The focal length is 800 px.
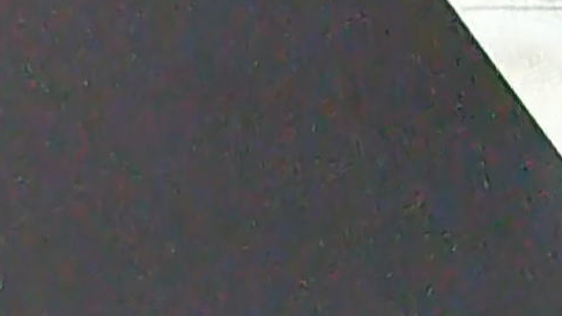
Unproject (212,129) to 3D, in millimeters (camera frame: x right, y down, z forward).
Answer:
(-48, -20, 556)

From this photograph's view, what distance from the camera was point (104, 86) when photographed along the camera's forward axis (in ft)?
1.537

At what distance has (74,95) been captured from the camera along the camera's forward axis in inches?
18.01

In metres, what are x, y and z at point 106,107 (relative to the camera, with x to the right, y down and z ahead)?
(-0.104, -0.030, 0.484)

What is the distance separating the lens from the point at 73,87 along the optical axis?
17.84 inches

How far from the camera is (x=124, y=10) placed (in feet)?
1.441

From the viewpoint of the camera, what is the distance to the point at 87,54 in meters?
0.441

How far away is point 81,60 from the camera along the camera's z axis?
0.441 metres

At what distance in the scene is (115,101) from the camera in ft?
1.580

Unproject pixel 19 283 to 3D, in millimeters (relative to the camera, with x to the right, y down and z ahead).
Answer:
(-152, 72, 470)

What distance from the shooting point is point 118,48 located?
45.9 cm

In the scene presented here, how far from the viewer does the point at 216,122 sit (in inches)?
21.80
